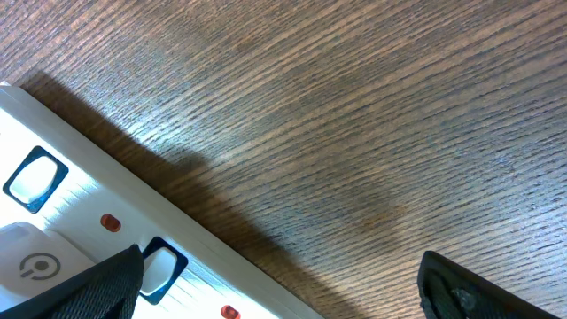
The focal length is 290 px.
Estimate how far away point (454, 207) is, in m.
0.10
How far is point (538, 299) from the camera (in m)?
0.10
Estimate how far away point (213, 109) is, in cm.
11.0
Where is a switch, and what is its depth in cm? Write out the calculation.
Pixel: (160, 261)
Endpoints: (156, 290), (162, 247)
Size in the image = sqrt((162 - 156)^2 + (290 - 247)^2) = 43 px
Actual size: about 1.6 cm
Depth = focal length * actual size / size in the image = 290 * 1.6 / 43 = 10.8 cm
